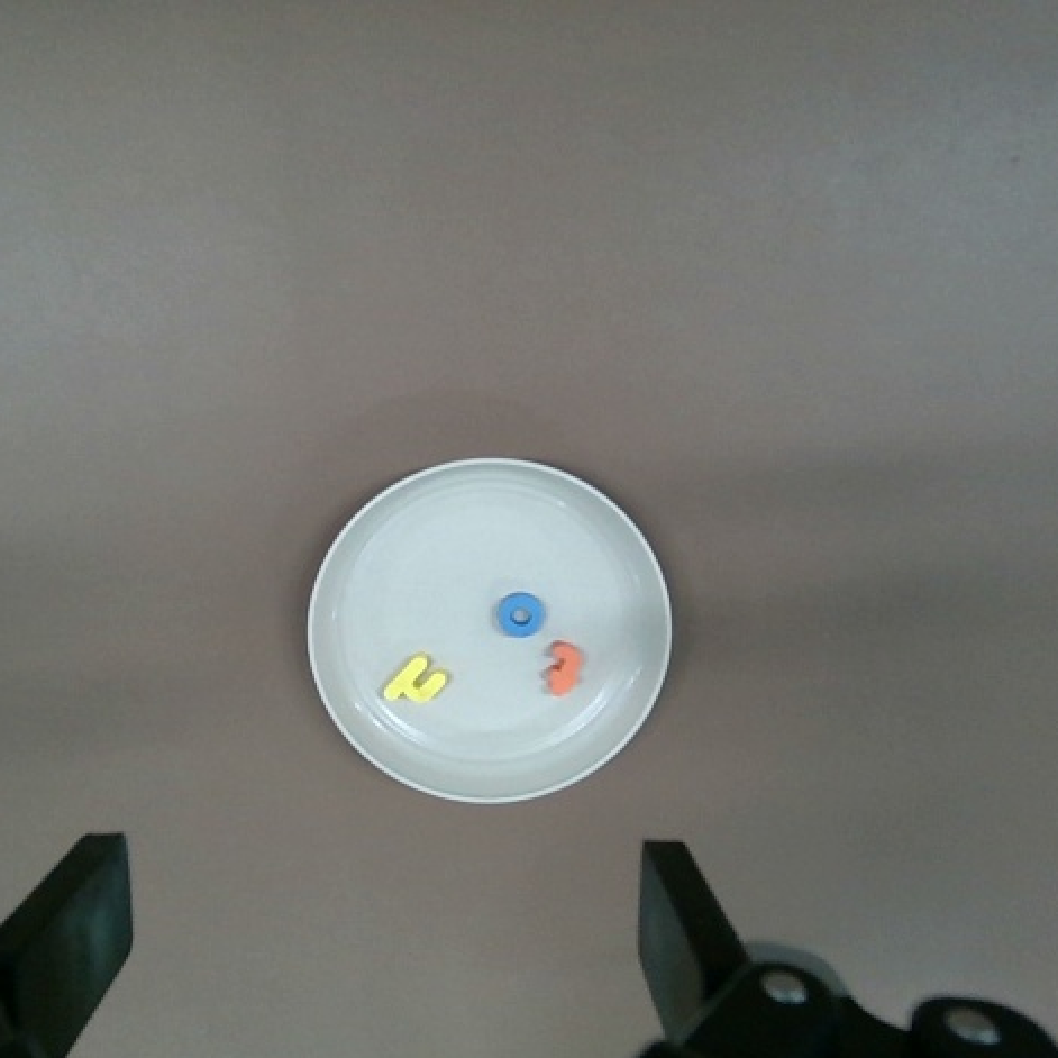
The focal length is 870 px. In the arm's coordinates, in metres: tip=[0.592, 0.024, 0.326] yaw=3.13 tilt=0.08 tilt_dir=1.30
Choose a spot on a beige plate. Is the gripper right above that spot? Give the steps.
Beige plate: pixel (448, 560)
Going straight down, the gripper lands at: (437, 535)
Gap right in the picture ≈ 0.005 m
Gap up in the picture ≈ -0.014 m
Picture right, in the arm's axes = (cos(yaw), sin(yaw)) = (cos(3.13), sin(3.13)) = (-1.000, 0.012)
Picture up, in the arm's axes = (-sin(yaw), cos(yaw)) = (-0.012, -1.000)
Move = gap right × picture right + gap up × picture up = 0.005 × (-1.000, 0.012) + (-0.014) × (-0.012, -1.000) = (-0.005, 0.014) m
New position = tip + move = (0.592, 0.024) + (-0.005, 0.014) = (0.587, 0.038) m
Distance to move = √((-0.005)² + 0.014²) = 0.015 m
Lined up (within 0.02 m)? 0.015 < 0.02, so yes
